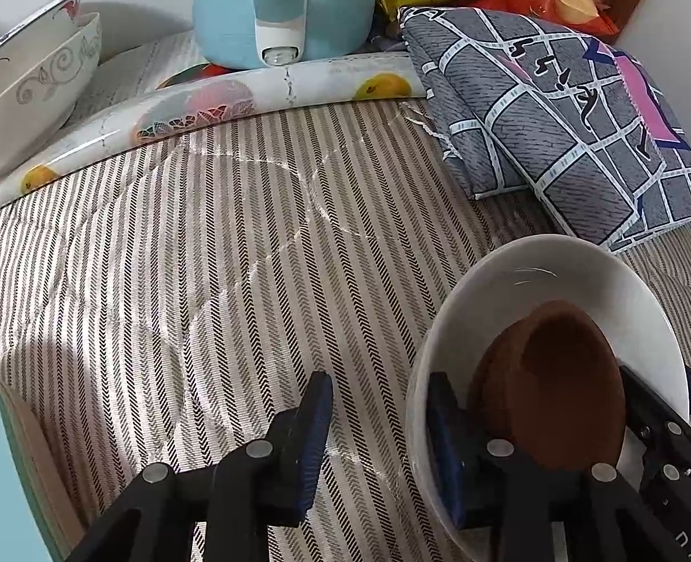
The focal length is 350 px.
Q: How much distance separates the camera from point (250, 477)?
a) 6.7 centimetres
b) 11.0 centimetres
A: a) 6.7 centimetres
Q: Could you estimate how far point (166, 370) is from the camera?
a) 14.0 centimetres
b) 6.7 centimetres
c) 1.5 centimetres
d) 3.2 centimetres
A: a) 14.0 centimetres
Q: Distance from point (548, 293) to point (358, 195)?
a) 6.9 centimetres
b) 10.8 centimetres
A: b) 10.8 centimetres
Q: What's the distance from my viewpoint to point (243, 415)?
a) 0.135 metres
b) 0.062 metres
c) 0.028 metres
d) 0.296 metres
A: a) 0.135 metres
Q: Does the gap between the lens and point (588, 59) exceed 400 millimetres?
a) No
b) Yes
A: a) No
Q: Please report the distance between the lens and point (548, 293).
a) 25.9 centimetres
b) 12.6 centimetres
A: b) 12.6 centimetres
